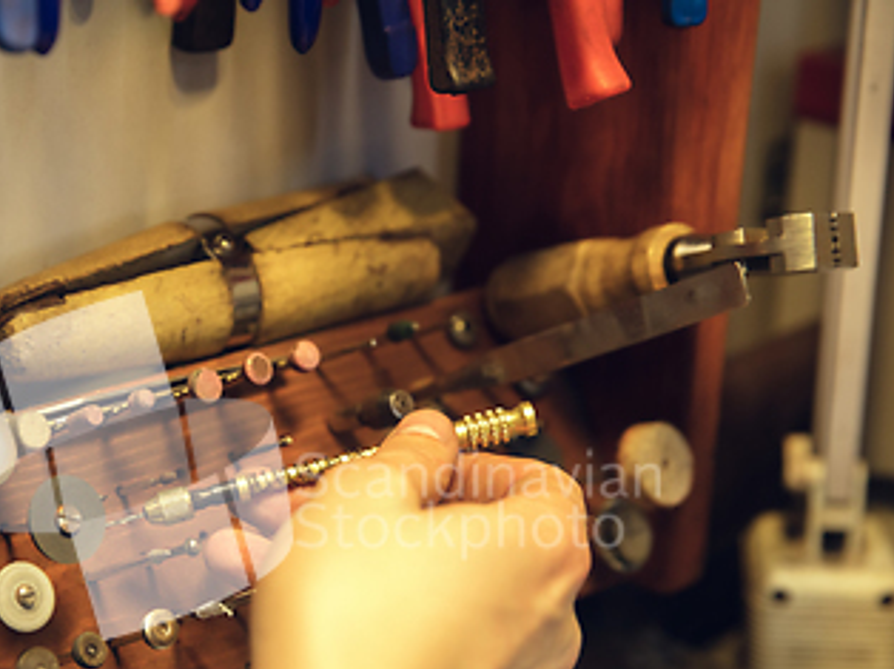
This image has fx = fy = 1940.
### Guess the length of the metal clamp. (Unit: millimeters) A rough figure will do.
49

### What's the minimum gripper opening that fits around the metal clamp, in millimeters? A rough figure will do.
11

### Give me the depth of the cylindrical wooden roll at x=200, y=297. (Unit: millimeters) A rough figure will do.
714

